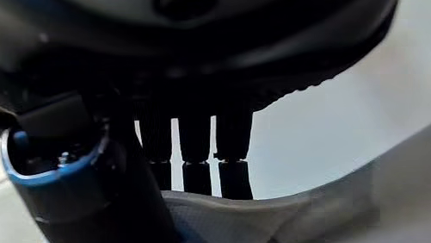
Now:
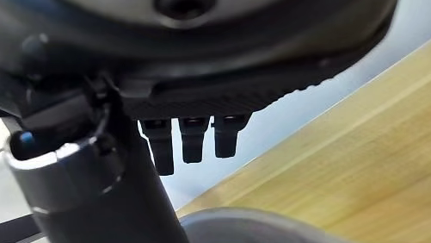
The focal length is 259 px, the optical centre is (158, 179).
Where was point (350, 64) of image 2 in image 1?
on the gripper
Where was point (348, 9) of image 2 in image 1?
on the gripper
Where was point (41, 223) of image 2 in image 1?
on the gripper
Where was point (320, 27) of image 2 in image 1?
on the gripper
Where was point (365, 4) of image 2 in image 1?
on the gripper
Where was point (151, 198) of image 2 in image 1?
on the gripper
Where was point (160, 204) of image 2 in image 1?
on the gripper
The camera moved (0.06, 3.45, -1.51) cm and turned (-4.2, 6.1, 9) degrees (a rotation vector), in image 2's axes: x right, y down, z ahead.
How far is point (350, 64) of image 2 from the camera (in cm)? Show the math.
Same point in image 1: it moves with the camera, so can't triangulate
Depth: about 5.4 cm
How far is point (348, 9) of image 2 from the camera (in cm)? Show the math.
Same point in image 1: it moves with the camera, so can't triangulate
Depth: about 4.4 cm
